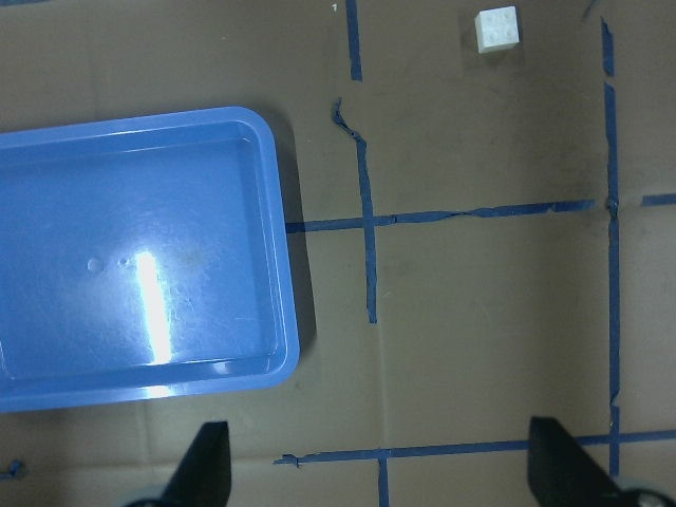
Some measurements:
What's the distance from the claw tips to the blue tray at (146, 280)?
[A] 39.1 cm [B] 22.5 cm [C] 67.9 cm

[A]

